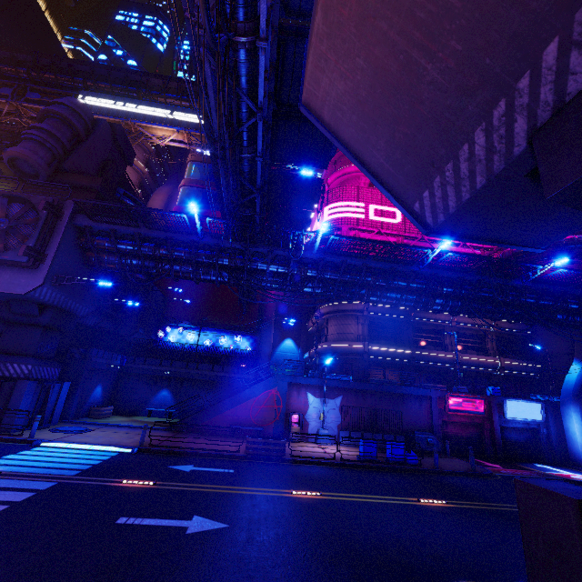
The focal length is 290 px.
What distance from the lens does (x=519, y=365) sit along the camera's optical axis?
3153cm

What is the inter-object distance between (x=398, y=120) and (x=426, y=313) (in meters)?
29.6

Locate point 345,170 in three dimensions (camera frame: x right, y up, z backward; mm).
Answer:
(7124, 15864, -38312)

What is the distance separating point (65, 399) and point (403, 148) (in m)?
26.1

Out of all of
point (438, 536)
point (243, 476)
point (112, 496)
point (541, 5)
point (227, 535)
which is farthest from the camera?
point (243, 476)

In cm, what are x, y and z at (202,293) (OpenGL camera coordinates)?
(-1167, -30, -3831)

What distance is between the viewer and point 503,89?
4.39m

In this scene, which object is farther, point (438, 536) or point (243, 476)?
point (243, 476)

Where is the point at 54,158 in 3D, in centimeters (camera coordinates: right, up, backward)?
(-1837, 1026, -2256)

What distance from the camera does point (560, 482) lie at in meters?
3.44

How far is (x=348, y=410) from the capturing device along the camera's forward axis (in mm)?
23203

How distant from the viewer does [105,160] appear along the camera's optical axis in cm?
2814

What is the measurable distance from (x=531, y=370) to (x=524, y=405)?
31.7ft

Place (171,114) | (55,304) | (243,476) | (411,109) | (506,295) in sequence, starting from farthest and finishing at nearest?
(171,114), (506,295), (55,304), (243,476), (411,109)

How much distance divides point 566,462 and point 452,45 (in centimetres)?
3330

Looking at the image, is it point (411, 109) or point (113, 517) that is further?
point (113, 517)

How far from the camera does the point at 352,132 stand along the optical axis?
7.13 metres

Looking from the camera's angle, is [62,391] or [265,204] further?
[265,204]

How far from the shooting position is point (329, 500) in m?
10.7

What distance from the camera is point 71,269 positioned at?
61.0 feet

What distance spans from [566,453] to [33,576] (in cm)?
3451

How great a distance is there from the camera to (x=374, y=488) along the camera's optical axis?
12602 millimetres

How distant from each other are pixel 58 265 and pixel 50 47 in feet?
303
